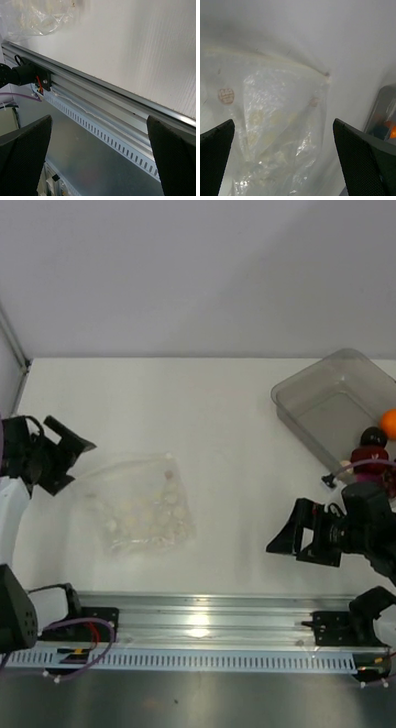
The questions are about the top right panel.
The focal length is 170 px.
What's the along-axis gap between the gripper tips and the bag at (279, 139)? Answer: 70 millimeters
